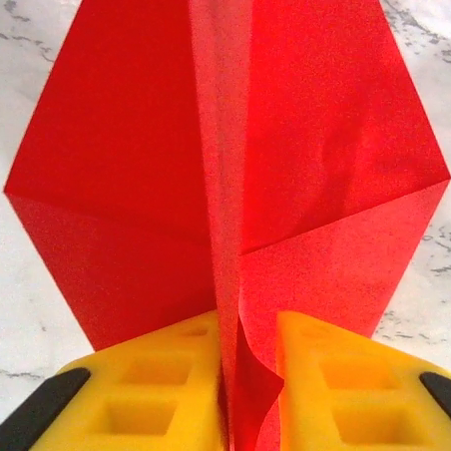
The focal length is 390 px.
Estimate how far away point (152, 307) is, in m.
0.10
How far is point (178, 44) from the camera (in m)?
0.09
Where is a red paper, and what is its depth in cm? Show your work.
Pixel: (180, 91)
Endpoints: (47, 86), (406, 263)
Apparent size = √((406 - 47)² + (263 - 86)²) = 400 px
True size ≈ 10.0 cm
Depth = focal length · true size / apparent size = 390 · 10.0 / 400 = 9.8 cm
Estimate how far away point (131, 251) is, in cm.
9.7
